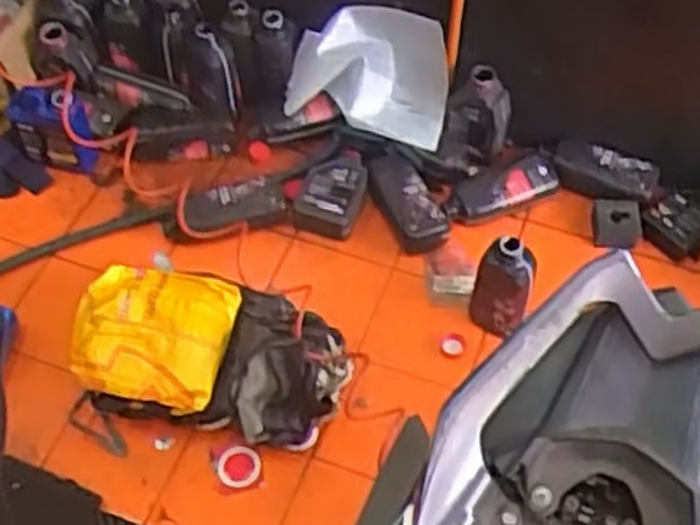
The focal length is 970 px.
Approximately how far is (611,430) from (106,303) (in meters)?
0.969

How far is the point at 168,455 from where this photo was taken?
1547mm

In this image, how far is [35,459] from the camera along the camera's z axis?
4.962 ft

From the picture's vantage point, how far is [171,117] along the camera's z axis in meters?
1.859

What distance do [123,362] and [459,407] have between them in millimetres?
864

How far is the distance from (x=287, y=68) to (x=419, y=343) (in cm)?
57.6

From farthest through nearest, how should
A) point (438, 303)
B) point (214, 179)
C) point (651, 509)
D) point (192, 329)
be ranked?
point (214, 179) > point (438, 303) > point (192, 329) > point (651, 509)

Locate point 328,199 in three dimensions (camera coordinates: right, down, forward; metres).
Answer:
(-0.039, -0.113, 1.759)

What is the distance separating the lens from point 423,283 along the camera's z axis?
1.717m

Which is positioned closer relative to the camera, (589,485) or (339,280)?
(589,485)

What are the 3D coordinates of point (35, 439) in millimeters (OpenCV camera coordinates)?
(-486, 273, 1530)

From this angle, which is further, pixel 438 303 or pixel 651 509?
pixel 438 303

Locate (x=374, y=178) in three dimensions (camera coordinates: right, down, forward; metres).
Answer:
(0.044, -0.150, 1.735)

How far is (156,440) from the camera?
155.2 centimetres

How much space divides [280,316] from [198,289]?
13.7 centimetres

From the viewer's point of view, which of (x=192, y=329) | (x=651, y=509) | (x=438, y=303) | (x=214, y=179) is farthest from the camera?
(x=214, y=179)

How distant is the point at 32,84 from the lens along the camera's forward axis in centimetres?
174.0

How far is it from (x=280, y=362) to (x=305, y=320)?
0.255ft

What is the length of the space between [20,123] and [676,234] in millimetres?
1192

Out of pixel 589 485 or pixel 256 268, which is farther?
pixel 256 268

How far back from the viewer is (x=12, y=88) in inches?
69.13

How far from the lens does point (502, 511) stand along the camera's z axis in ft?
2.560

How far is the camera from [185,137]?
1.857m
